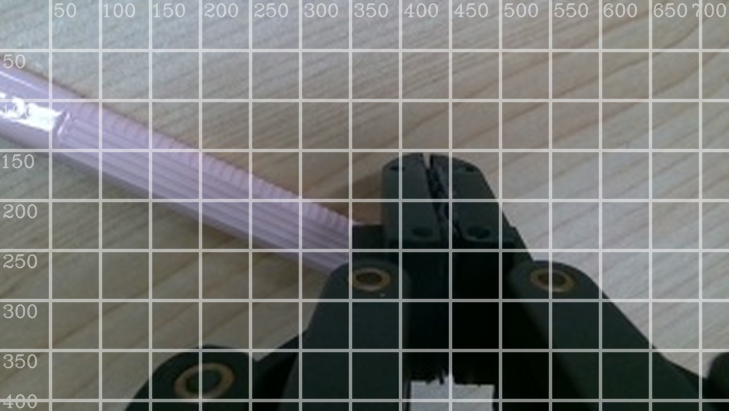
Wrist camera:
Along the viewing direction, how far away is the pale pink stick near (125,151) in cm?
9.6 cm.
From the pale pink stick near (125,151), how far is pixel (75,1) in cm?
2.9 cm.
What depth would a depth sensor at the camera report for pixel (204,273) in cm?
10.7 cm.
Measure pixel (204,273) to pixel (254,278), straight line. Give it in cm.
1.0 cm.
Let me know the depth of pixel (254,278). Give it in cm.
11.0 cm.
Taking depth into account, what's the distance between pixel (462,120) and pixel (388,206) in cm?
4.0 cm.
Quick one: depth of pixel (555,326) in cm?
6.3 cm.
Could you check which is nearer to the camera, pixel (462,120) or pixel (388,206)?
Pixel (388,206).
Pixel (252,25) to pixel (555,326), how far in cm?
7.8 cm.
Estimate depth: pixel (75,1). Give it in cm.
9.5 cm.
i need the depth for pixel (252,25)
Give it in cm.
10.2 cm.
